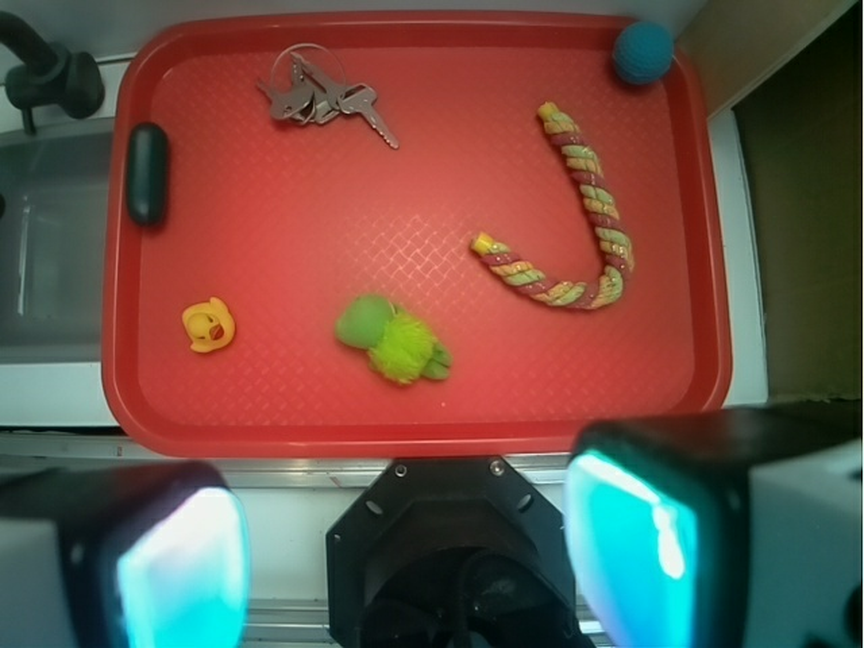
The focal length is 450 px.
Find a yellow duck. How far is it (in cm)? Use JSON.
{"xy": [212, 327], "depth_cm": 27.7}
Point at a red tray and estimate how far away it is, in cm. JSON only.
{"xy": [404, 405], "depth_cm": 28.2}
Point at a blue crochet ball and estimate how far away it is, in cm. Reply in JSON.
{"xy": [643, 53], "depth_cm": 27.5}
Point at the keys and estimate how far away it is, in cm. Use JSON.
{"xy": [320, 96], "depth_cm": 29.2}
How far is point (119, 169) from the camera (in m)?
0.28
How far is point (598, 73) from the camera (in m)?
0.30
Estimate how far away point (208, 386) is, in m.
0.28
